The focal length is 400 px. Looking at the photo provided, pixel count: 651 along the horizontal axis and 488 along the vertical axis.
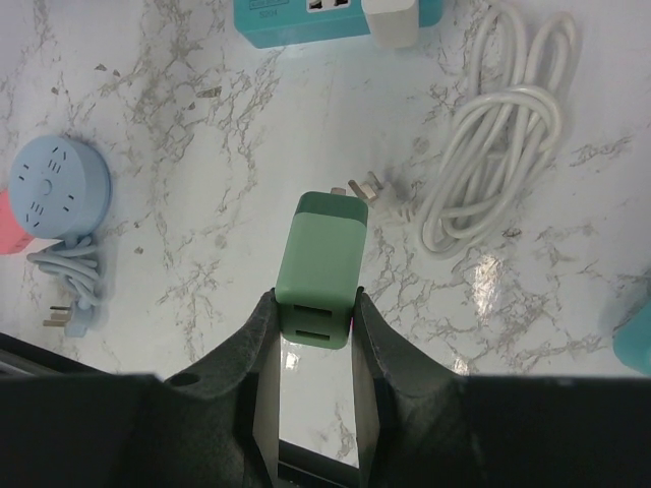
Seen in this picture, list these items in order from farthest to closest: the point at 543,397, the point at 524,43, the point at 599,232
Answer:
the point at 599,232 > the point at 524,43 > the point at 543,397

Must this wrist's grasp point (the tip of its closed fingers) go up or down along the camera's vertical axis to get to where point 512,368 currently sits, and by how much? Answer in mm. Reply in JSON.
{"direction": "down", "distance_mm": 75}

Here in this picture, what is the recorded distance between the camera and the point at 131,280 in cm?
40.0

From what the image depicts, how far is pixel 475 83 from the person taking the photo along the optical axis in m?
0.292

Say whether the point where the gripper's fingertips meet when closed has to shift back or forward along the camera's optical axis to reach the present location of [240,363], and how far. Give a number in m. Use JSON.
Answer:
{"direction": "back", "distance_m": 0.066}

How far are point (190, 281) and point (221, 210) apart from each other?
0.075 m

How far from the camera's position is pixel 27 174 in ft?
1.267

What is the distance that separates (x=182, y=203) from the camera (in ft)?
1.231

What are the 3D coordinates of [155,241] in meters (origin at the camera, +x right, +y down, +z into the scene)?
(-0.164, -0.003, 0.387)

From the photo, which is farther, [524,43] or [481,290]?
[481,290]

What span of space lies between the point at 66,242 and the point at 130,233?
0.061 metres

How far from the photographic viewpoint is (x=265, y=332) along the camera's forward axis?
0.103m

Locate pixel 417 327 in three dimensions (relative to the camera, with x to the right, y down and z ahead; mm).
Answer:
(76, 67, 323)

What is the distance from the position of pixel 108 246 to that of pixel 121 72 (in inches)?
6.76

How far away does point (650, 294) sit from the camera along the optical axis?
27.5 cm

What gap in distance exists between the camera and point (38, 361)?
1.468ft

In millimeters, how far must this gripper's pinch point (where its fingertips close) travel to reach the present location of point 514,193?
185

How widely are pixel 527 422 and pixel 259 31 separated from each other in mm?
338

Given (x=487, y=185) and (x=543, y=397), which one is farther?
(x=487, y=185)

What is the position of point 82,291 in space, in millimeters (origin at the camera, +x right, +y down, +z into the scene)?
(-233, 45, 382)

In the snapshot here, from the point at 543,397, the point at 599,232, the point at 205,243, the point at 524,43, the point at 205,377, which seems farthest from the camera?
the point at 205,243

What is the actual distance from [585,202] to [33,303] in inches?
21.46

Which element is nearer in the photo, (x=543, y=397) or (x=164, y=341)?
(x=543, y=397)

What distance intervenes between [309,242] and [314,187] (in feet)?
0.685

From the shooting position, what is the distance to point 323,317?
12.9cm

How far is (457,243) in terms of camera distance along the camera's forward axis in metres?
0.307

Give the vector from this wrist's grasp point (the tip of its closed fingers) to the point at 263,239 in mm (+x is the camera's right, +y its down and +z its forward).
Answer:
(-51, -26, 206)
